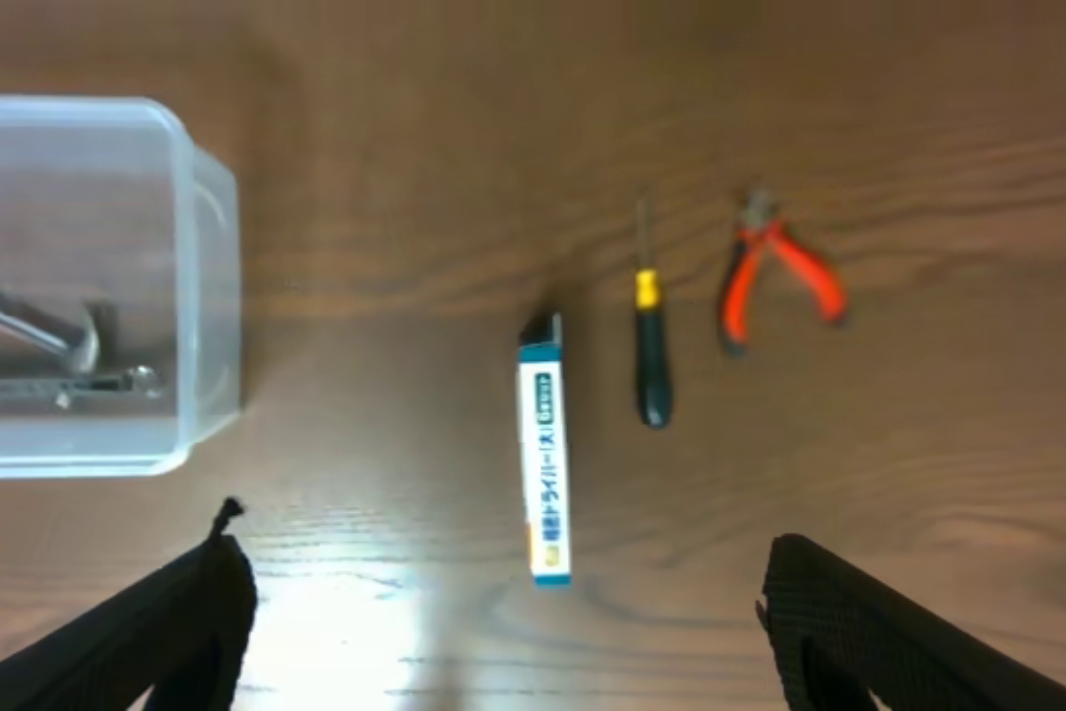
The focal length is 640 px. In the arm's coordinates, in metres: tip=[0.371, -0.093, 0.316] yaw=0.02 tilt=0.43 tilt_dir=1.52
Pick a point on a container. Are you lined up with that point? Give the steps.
Container: at (60, 196)
Where the gripper would land: (488, 405)
Gap right in the image ≈ -0.279 m
Gap up in the image ≈ 0.134 m
Image right, in the arm's axes = (cos(yaw), sin(yaw)) = (cos(0.02), sin(0.02)) = (1.000, 0.020)
Image up, in the arm's axes = (-sin(yaw), cos(yaw)) = (-0.020, 1.000)
Move = gap right · image right + gap up · image up = -0.279 · (1.000, 0.020) + 0.134 · (-0.020, 1.000) = (-0.282, 0.128) m
Goal = tip + move = (0.371, -0.093) + (-0.282, 0.128) = (0.089, 0.035) m
Length of the move = √((-0.282)² + 0.128²) = 0.310 m
Lined up (within 0.02 m)? 0.310 ≥ 0.02, so no
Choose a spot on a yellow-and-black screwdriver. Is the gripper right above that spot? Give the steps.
Yellow-and-black screwdriver: at (652, 332)
Where the gripper would land: (488, 405)
Gap right in the image ≈ 0.103 m
Gap up in the image ≈ 0.049 m
Image right, in the arm's axes = (cos(yaw), sin(yaw)) = (cos(0.02), sin(0.02)) = (1.000, 0.020)
Image up, in the arm's axes = (-sin(yaw), cos(yaw)) = (-0.020, 1.000)
Move = gap right · image right + gap up · image up = 0.103 · (1.000, 0.020) + 0.049 · (-0.020, 1.000) = (0.102, 0.051) m
Goal = tip + move = (0.371, -0.093) + (0.102, 0.051) = (0.473, -0.042) m
Length of the move = √(0.102² + 0.051²) = 0.114 m
Lined up (within 0.02 m)? 0.114 ≥ 0.02, so no
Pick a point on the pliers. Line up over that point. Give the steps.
Pliers: at (761, 228)
Where the gripper would land: (488, 405)
Gap right in the image ≈ 0.176 m
Gap up in the image ≈ 0.118 m
Image right, in the arm's axes = (cos(yaw), sin(yaw)) = (cos(0.02), sin(0.02)) = (1.000, 0.020)
Image up, in the arm's axes = (-sin(yaw), cos(yaw)) = (-0.020, 1.000)
Move = gap right · image right + gap up · image up = 0.176 · (1.000, 0.020) + 0.118 · (-0.020, 1.000) = (0.174, 0.122) m
Goal = tip + move = (0.371, -0.093) + (0.174, 0.122) = (0.545, 0.029) m
Length of the move = √(0.174² + 0.122²) = 0.213 m
Lined up before moving (within 0.02 m)? 0.213 ≥ 0.02, so no
